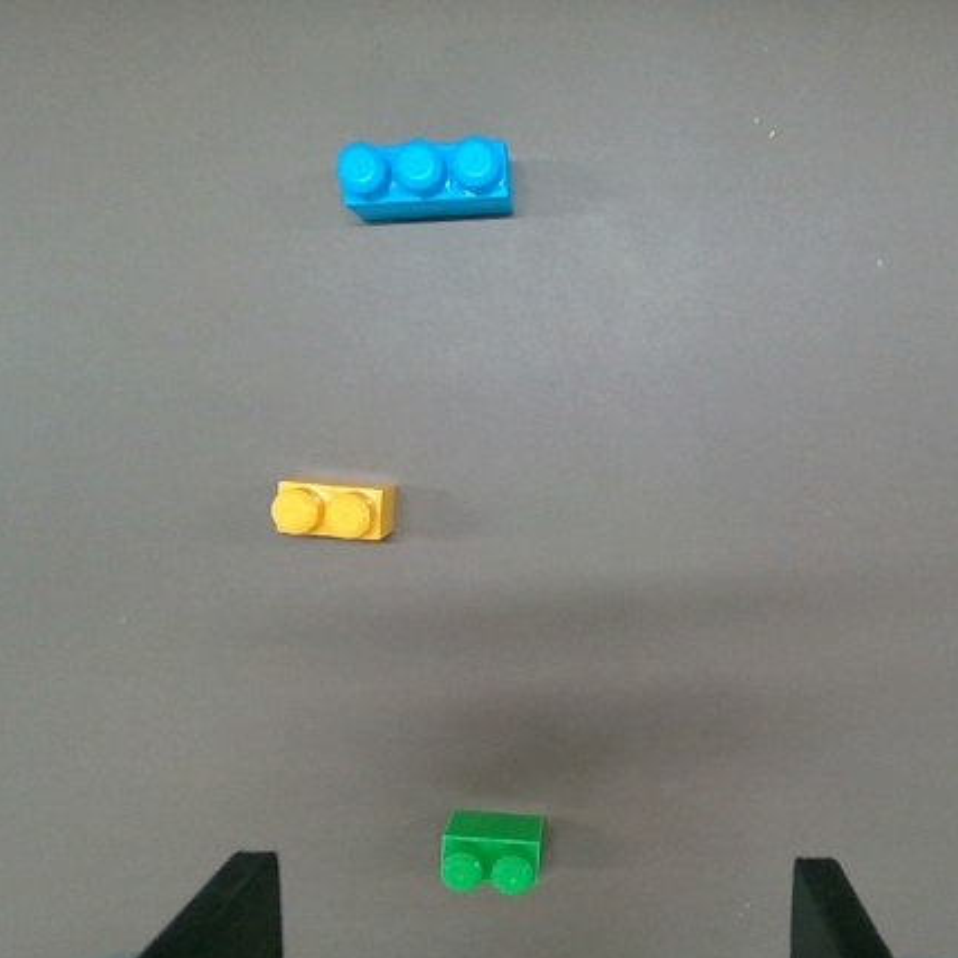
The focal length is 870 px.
If someone looked at this image through the back of the sheet, on which side of the green two-stud brick at column 493, row 849 would they see the yellow block at column 332, row 511, right or left?
Answer:
right
Is a small rightward camera yaw a good way to centre the yellow block at column 332, row 511?
Answer:
no
In the camera view, is neither 'the gripper is left of the green two-stud brick at column 493, row 849' nor 'the green two-stud brick at column 493, row 849 is right of the gripper' false?
Answer:
no
